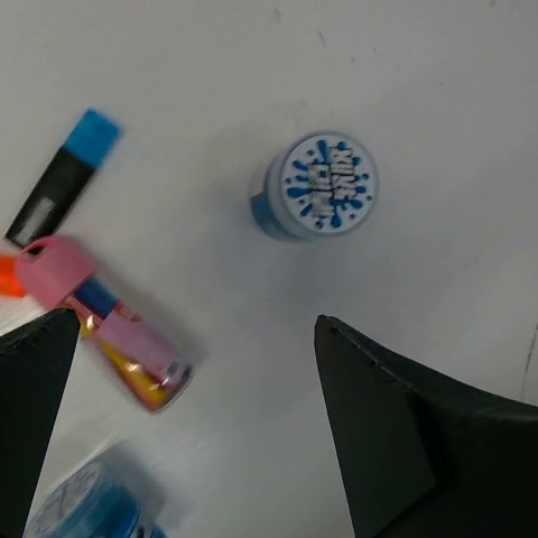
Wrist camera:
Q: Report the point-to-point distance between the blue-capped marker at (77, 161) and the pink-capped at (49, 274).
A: 0.078m.
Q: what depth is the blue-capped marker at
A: 0.290m.
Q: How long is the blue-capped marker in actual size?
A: 0.103m.
